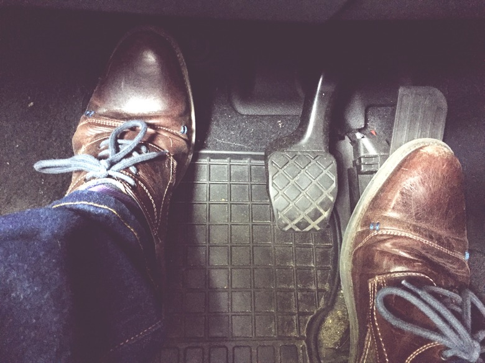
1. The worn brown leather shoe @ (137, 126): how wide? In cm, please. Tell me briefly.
A gripper closing on the worn brown leather shoe @ (137, 126) needs an opening of about 10.3cm.
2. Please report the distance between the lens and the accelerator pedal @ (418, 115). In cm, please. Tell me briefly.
The accelerator pedal @ (418, 115) is at a depth of 46.6cm.
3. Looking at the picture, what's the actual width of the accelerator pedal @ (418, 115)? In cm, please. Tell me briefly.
The real-world width of the accelerator pedal @ (418, 115) is close to 5.6cm.
